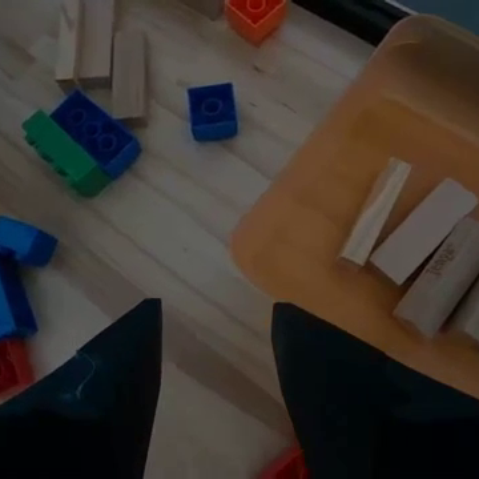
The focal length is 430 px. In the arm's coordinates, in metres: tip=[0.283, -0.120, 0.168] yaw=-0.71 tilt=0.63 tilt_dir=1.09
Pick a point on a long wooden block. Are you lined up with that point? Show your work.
Long wooden block: pixel (450, 201)
Going straight down, the gripper lands at: (242, 337)
Offset right in the image ≈ 0.132 m
Offset up in the image ≈ 0.082 m
Image right, in the arm's axes = (cos(yaw), sin(yaw)) = (cos(-0.71), sin(-0.71)) = (0.758, -0.652)
Image up, in the arm's axes = (-sin(yaw), cos(yaw)) = (0.652, 0.758)
Move = offset right × image right + offset up × image up = 0.132 × (0.758, -0.652) + 0.082 × (0.652, 0.758) = (0.154, -0.024) m
Target = tip + move = (0.283, -0.120) + (0.154, -0.024) = (0.437, -0.144) m
Distance to move = √(0.154² + (-0.024)²) = 0.156 m
Lined up (within 0.02 m)? 0.156 ≥ 0.02, so no
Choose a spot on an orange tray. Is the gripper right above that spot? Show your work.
Orange tray: pixel (450, 107)
Going straight down, the gripper lands at: (242, 337)
Offset right in the image ≈ 0.144 m
Offset up in the image ≈ 0.150 m
Image right, in the arm's axes = (cos(yaw), sin(yaw)) = (cos(-0.71), sin(-0.71)) = (0.758, -0.652)
Image up, in the arm's axes = (-sin(yaw), cos(yaw)) = (0.652, 0.758)
Move = offset right × image right + offset up × image up = 0.144 × (0.758, -0.652) + 0.150 × (0.652, 0.758) = (0.207, 0.020) m
Target = tip + move = (0.283, -0.120) + (0.207, 0.020) = (0.490, -0.100) m
Distance to move = √(0.207² + 0.020²) = 0.208 m
Lined up (within 0.02 m)? 0.208 ≥ 0.02, so no
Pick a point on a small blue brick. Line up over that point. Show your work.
Small blue brick: pixel (101, 135)
Going straight down, the gripper lands at: (242, 337)
Offset right in the image ≈ -0.092 m
Offset up in the image ≈ 0.138 m
Image right, in the arm's axes = (cos(yaw), sin(yaw)) = (cos(-0.71), sin(-0.71)) = (0.758, -0.652)
Image up, in the arm's axes = (-sin(yaw), cos(yaw)) = (0.652, 0.758)
Move = offset right × image right + offset up × image up = -0.092 × (0.758, -0.652) + 0.138 × (0.652, 0.758) = (0.020, 0.165) m
Target = tip + move = (0.283, -0.120) + (0.020, 0.165) = (0.303, 0.045) m
Distance to move = √(0.020² + 0.165²) = 0.166 m
Lined up before the move (within 0.02 m)? 0.166 ≥ 0.02, so no
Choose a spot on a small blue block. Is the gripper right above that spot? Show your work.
Small blue block: pixel (213, 120)
Going straight down, the gripper lands at: (242, 337)
Offset right in the image ≈ -0.014 m
Offset up in the image ≈ 0.147 m
Image right, in the arm's axes = (cos(yaw), sin(yaw)) = (cos(-0.71), sin(-0.71)) = (0.758, -0.652)
Image up, in the arm's axes = (-sin(yaw), cos(yaw)) = (0.652, 0.758)
Move = offset right × image right + offset up × image up = -0.014 × (0.758, -0.652) + 0.147 × (0.652, 0.758) = (0.085, 0.121) m
Target = tip + move = (0.283, -0.120) + (0.085, 0.121) = (0.368, 0.001) m
Distance to move = √(0.085² + 0.121²) = 0.148 m
Lined up (within 0.02 m)? 0.148 ≥ 0.02, so no
